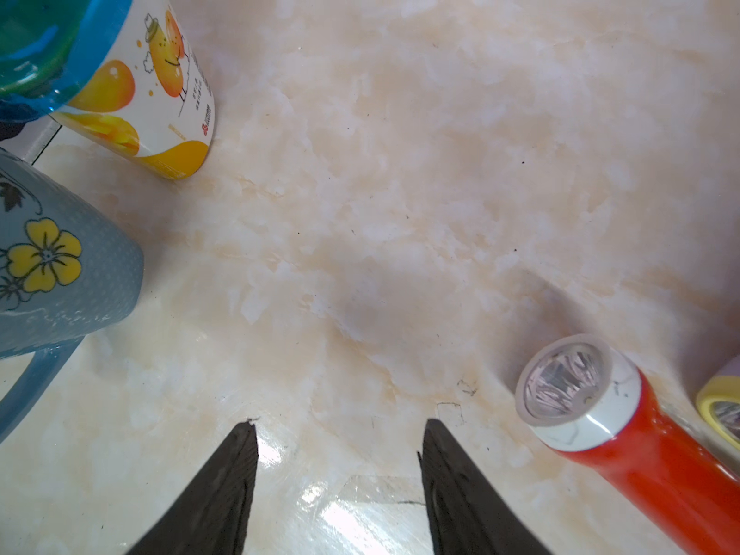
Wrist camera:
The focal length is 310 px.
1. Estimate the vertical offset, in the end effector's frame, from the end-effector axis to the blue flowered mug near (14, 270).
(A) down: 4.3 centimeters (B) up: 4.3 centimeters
B
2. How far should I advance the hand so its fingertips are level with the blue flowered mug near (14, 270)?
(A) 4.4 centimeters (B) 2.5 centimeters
B
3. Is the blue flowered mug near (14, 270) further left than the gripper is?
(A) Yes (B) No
A
